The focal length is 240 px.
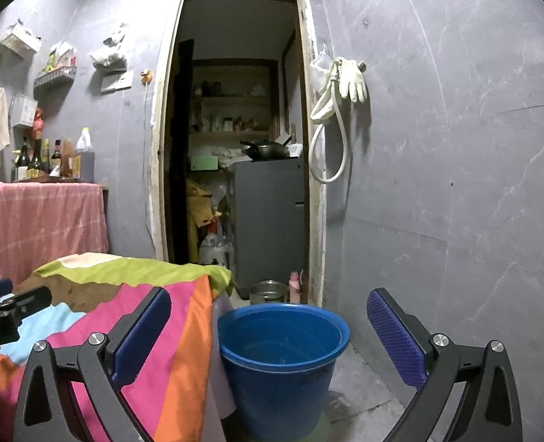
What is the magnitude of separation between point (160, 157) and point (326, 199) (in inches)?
29.64

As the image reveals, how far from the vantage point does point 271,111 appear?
215.2 centimetres

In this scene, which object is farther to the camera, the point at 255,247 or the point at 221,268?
the point at 255,247

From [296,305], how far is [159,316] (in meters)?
0.494

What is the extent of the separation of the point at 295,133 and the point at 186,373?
185.2cm

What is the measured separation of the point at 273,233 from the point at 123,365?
132.9 centimetres

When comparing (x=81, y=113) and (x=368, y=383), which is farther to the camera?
(x=81, y=113)

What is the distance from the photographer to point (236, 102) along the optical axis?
6.924 feet

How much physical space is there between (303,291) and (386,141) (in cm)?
83.9

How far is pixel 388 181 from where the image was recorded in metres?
0.707

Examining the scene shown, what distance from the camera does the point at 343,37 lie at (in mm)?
817

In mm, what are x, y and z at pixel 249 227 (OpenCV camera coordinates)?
(-128, 38, 1352)

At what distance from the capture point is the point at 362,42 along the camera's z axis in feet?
2.280

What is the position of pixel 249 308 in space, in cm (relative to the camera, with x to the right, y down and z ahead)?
(-5.3, 20.8, 53.2)

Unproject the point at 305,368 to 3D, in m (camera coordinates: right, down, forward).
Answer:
(0.052, 0.222, 0.303)

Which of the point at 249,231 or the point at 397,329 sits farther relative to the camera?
the point at 249,231

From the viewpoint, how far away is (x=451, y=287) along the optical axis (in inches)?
17.29

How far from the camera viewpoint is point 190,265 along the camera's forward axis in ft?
1.649

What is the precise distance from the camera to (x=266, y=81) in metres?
2.132

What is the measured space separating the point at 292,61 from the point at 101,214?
6.096 feet

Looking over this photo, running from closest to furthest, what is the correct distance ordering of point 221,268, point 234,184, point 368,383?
point 221,268
point 368,383
point 234,184

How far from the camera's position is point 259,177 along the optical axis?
4.367 feet

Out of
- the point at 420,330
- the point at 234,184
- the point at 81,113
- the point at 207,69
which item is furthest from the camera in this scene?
the point at 207,69
